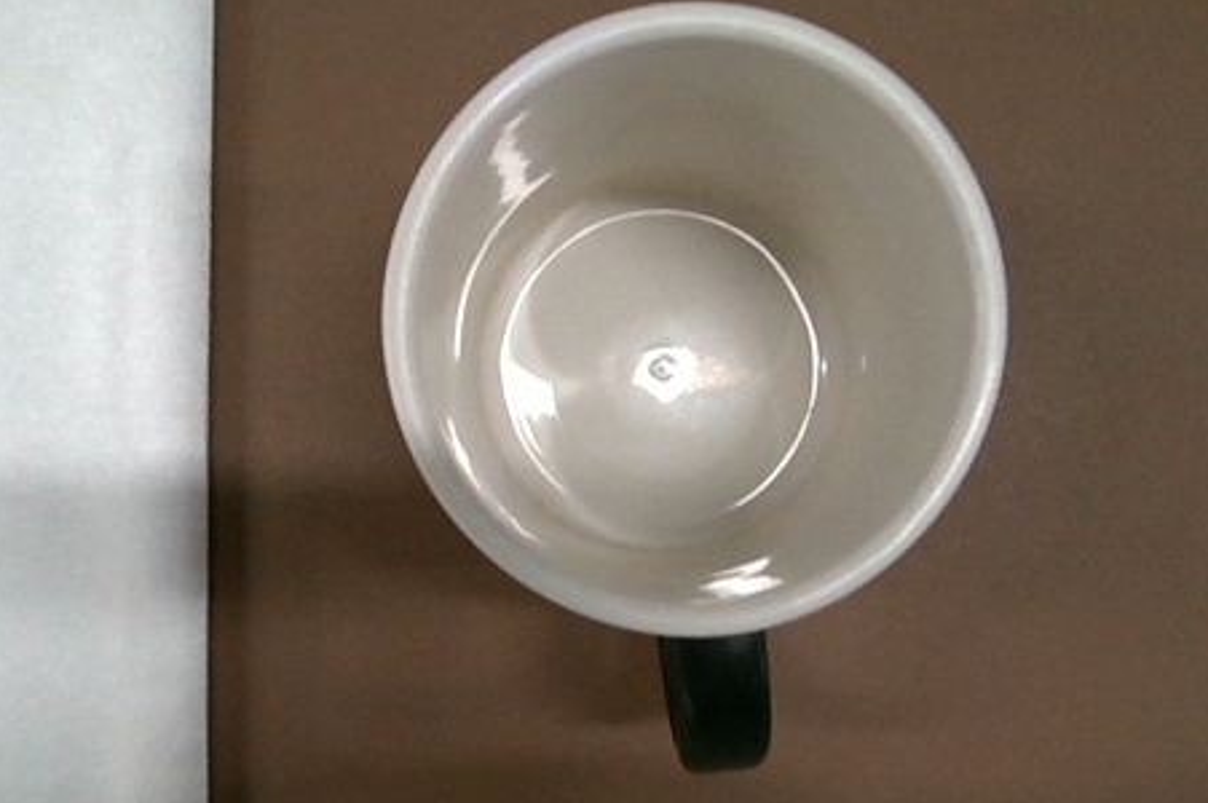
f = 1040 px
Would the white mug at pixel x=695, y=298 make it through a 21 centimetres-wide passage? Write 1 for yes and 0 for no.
1
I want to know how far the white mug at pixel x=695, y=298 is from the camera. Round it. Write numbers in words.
twenty-four centimetres
